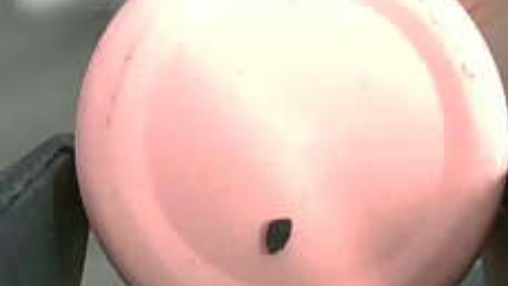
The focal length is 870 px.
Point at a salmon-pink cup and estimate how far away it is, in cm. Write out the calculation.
Location: (293, 143)
Edges: (77, 165), (506, 122)
Apparent span = √((506 − 77)² + (165 − 122)²) = 431 px
Actual span ≈ 6.0 cm
Depth = focal length × actual span / apparent span = 870 × 6.0 / 431 = 12.1 cm
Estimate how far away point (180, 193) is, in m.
0.117
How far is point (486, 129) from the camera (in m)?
0.121
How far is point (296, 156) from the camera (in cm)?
11.8
